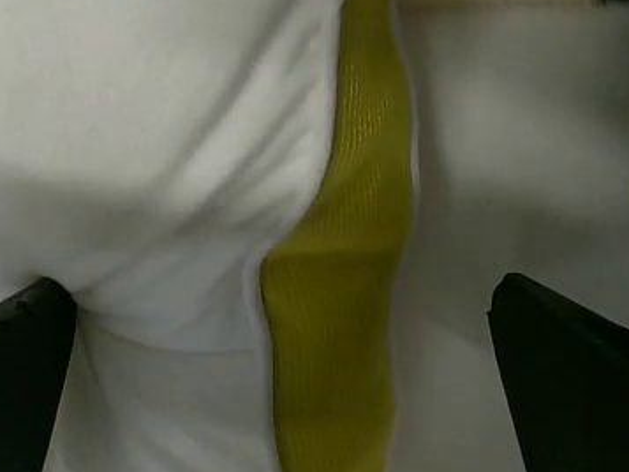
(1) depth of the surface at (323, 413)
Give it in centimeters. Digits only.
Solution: 13.6
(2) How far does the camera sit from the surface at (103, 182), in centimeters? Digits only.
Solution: 12.4
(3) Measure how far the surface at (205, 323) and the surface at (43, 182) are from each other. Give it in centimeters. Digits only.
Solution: 4.1
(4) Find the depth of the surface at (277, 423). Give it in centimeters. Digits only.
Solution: 13.2
